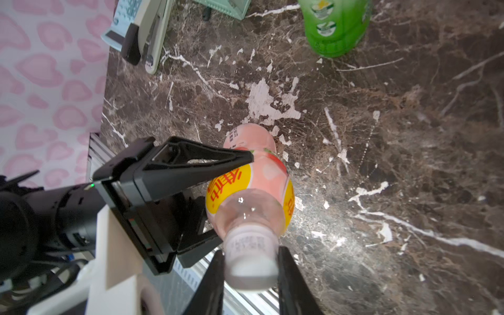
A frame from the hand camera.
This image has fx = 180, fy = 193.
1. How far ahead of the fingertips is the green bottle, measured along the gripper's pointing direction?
13.6 centimetres
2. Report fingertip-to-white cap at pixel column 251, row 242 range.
1.6 centimetres
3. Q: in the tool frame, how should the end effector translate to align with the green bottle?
right by 7.8 centimetres, then up by 12.2 centimetres
